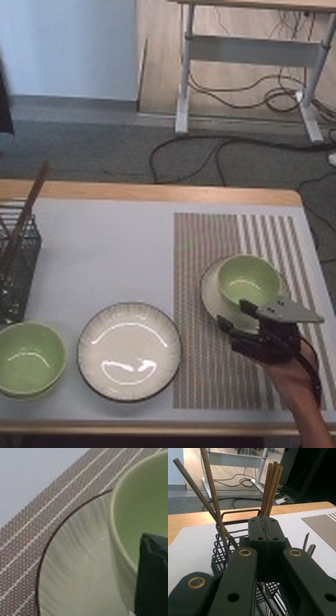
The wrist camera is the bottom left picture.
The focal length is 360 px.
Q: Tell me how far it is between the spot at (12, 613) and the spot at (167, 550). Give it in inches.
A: About 5 in
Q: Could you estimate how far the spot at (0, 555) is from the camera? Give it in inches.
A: About 9 in
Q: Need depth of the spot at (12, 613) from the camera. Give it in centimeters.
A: About 20 cm
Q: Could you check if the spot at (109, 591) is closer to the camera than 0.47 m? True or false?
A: True
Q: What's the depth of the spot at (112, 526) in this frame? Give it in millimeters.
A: About 144 mm
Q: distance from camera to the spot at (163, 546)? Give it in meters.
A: About 0.10 m
